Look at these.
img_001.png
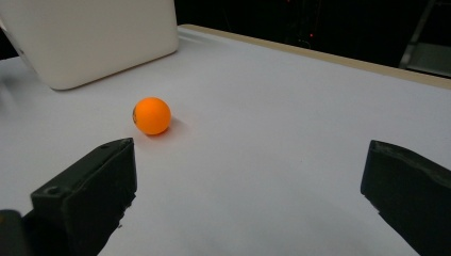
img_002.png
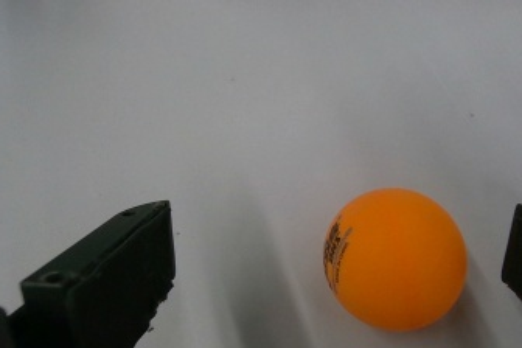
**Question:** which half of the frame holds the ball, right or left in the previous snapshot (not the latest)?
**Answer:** left

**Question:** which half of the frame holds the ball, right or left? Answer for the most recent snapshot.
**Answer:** right

